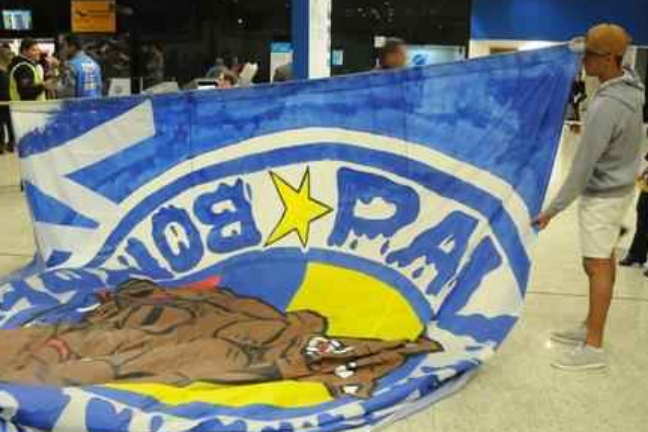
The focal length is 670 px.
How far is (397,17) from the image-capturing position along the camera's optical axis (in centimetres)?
1673

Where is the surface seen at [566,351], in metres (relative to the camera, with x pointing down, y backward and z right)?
(0.64, -3.25, 1.15)

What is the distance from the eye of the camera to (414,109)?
3074mm

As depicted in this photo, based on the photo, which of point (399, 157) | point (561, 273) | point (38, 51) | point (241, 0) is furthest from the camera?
point (241, 0)

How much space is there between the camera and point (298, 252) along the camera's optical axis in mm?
3252

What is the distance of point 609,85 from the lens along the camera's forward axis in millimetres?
2934

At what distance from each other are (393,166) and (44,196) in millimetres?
1974

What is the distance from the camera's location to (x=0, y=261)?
4409 mm

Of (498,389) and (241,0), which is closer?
(498,389)

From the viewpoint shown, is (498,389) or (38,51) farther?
(38,51)

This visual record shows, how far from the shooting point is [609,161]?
3.00m

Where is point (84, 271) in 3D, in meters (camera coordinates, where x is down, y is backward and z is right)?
(0.30, -3.55, -1.28)

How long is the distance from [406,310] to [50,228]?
6.67 feet

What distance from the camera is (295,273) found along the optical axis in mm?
3231

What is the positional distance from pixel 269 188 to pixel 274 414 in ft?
4.02

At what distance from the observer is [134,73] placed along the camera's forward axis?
17.3 metres

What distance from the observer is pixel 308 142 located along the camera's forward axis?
3235 millimetres

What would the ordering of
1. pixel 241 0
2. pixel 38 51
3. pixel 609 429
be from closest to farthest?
pixel 609 429 < pixel 38 51 < pixel 241 0

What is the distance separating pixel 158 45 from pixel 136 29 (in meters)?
0.71

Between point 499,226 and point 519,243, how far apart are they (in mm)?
113

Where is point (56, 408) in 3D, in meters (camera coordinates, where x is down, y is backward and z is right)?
(0.67, -2.33, -0.94)

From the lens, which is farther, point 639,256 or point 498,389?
point 639,256

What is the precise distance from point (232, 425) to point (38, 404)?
2.26 ft
